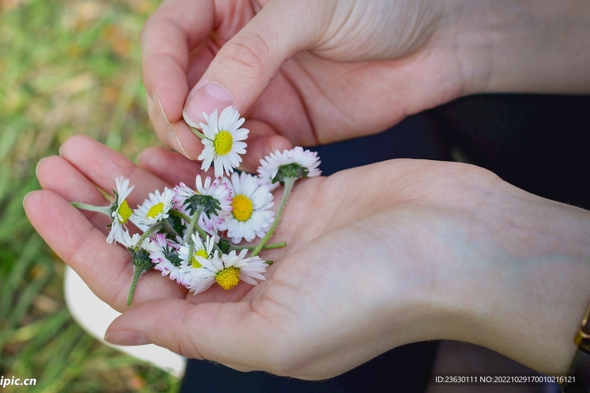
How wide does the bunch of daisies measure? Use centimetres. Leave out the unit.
7.5
